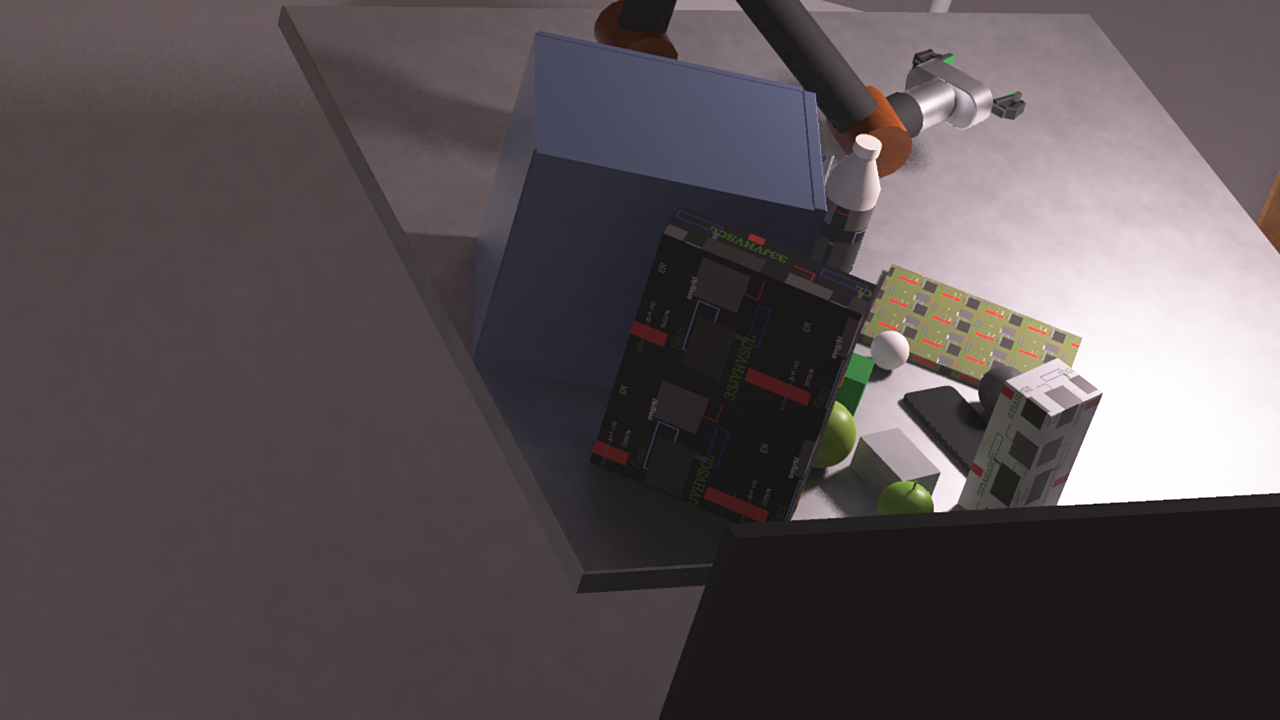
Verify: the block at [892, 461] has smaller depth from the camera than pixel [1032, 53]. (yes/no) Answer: Yes
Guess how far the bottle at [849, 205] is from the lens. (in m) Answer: ~4.21 metres
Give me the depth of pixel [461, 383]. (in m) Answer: ~5.22 metres
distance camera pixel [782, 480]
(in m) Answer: ~3.84 metres
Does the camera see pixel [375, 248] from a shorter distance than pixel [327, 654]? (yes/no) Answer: No
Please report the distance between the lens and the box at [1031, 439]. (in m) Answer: ~3.92 metres
